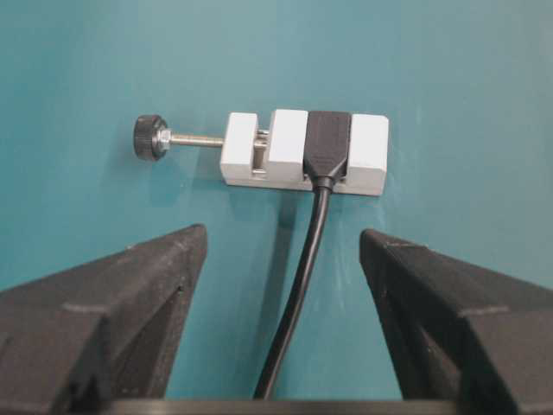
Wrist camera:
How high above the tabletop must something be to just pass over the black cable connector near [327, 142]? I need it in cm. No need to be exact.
2
